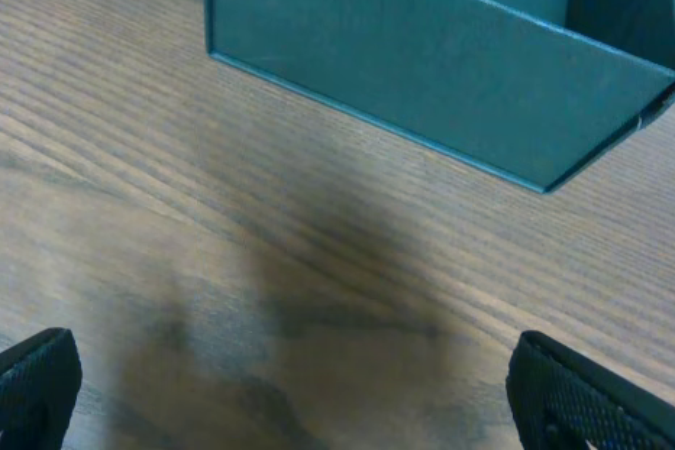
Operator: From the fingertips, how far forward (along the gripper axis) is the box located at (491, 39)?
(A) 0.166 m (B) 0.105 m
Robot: B
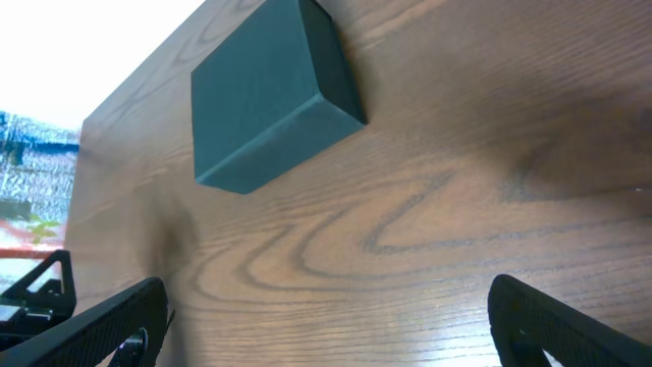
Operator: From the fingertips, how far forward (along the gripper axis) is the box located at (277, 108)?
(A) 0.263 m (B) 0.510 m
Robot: A
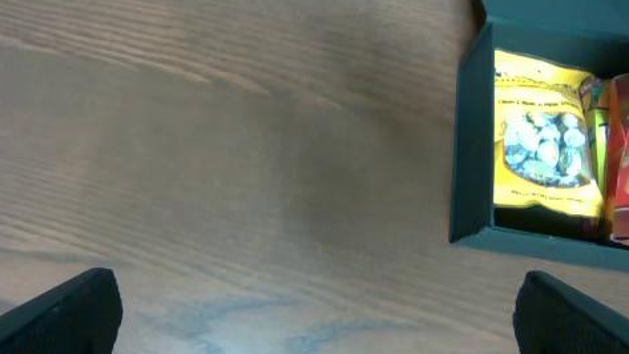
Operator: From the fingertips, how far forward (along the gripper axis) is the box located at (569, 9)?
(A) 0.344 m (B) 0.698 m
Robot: A
